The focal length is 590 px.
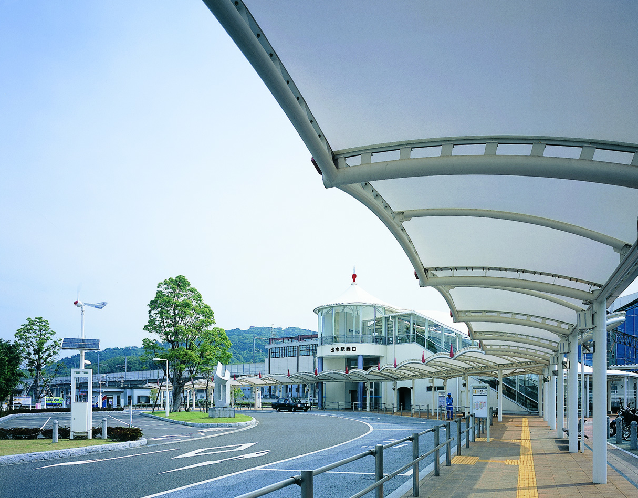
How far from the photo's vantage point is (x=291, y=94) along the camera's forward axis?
446 centimetres

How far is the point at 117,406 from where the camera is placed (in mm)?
61328

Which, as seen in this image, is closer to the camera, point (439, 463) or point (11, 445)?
point (439, 463)

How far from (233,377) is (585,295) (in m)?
62.1

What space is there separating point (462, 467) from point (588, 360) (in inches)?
1812

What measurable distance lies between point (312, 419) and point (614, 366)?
1763cm

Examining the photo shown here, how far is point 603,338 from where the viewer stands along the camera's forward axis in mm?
9842

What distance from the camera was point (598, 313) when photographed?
981 cm

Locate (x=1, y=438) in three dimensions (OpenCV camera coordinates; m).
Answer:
(-10.22, 6.10, 18.84)

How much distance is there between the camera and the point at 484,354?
21.3 meters

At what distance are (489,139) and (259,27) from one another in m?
2.41

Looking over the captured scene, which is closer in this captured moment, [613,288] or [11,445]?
[613,288]

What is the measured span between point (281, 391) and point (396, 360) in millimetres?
31443

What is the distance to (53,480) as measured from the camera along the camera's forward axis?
448 inches

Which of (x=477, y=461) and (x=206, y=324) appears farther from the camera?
(x=206, y=324)

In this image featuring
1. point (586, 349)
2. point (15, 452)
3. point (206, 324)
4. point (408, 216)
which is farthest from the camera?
point (206, 324)

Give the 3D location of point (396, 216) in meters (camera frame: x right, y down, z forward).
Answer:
(1.01, -0.42, 7.66)

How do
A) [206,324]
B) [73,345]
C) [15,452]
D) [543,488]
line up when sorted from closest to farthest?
[543,488] → [15,452] → [73,345] → [206,324]

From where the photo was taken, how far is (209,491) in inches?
375

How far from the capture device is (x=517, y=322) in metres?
13.9

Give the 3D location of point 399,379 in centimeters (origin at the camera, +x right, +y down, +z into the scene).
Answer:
(563, 909, 4076)

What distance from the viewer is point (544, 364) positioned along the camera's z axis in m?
23.2

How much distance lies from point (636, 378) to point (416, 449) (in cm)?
3523
